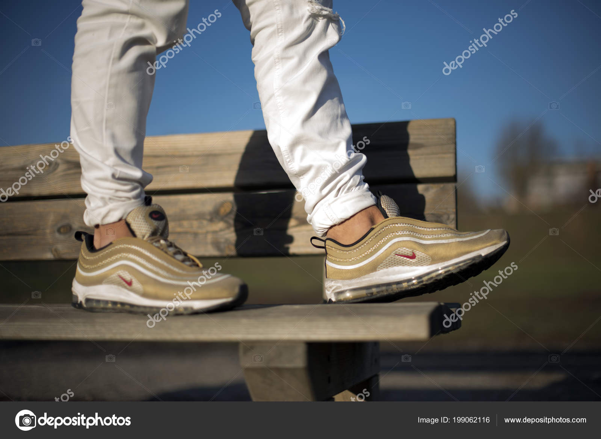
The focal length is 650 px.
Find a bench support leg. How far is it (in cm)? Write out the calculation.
Pixel: (310, 370)
Endpoints: (244, 370), (378, 370)
Apparent span = 378 - 244 = 134 px
True span ≈ 19.1 cm
Distance from the camera = focal length × true span / apparent span = 650 × 19.1 / 134 = 92.6 cm
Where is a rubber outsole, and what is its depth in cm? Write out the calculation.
Pixel: (425, 284)
Endpoints: (324, 302), (508, 248)
Apparent span = √((508 - 324)² + (302 - 248)²) = 192 px
True span ≈ 28.4 cm
Distance from the camera = focal length × true span / apparent span = 650 × 28.4 / 192 = 96.1 cm
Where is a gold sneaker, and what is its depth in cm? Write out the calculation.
Pixel: (405, 259)
Endpoints: (326, 270), (508, 243)
Apparent span = √((508 - 326)² + (270 - 243)²) = 184 px
True span ≈ 27.5 cm
Distance from the camera = focal length × true span / apparent span = 650 × 27.5 / 184 = 97.1 cm
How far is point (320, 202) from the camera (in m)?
1.012
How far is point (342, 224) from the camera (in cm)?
102.5
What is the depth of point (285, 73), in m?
0.974
